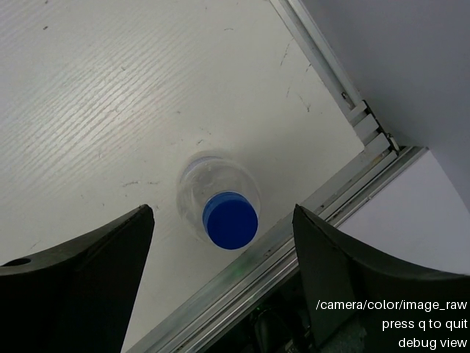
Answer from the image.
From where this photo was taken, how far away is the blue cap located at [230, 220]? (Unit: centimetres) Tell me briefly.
Looking through the camera, the blue cap located at [230, 220] is about 16.6cm away.
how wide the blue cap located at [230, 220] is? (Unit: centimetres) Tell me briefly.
To grasp the blue cap located at [230, 220], the gripper must open about 3.0cm.
